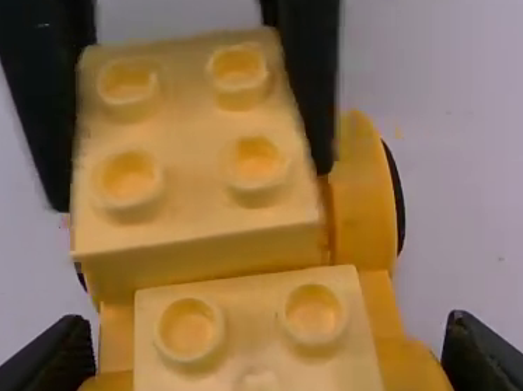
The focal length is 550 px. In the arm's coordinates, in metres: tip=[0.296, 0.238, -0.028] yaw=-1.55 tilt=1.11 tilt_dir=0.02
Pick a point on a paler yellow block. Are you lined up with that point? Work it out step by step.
Paler yellow block: pixel (255, 369)
Going straight down, the gripper lands at: (266, 346)
Offset right in the image ~ -0.001 m
Offset up in the image ~ -0.011 m
Image right, in the arm's axes = (cos(yaw), sin(yaw)) = (cos(-1.55), sin(-1.55)) = (0.021, -1.000)
Image up, in the arm's axes = (-sin(yaw), cos(yaw)) = (1.000, 0.021)
Move = offset right * image right + offset up * image up = -0.001 * (0.021, -1.000) + (-0.011) * (1.000, 0.021) = (-0.011, 0.001) m
New position = tip + move = (0.296, 0.238) + (-0.011, 0.001) = (0.285, 0.239) m
Length of the move = sqrt((-0.011)**2 + 0.001**2) = 0.011 m
Lined up (within 0.02 m)? 0.011 < 0.02, so yes
